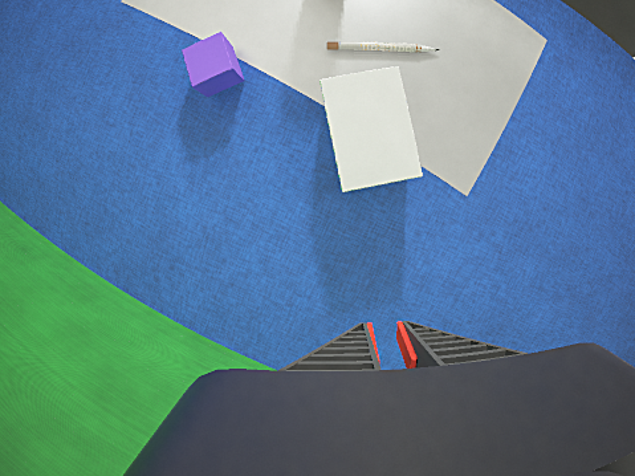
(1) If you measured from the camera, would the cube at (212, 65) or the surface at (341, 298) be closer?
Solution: the cube at (212, 65)
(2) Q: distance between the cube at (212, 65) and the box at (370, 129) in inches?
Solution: ~7.9 inches
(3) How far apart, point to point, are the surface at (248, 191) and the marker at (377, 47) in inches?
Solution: ~9.7 inches
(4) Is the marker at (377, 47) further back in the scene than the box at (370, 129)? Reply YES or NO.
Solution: YES
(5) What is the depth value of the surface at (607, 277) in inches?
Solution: ~16.6 inches
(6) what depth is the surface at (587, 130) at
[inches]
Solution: ~15.3 inches
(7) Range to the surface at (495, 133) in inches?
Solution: ~15.8 inches
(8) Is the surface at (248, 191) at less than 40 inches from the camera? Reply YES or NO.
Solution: YES
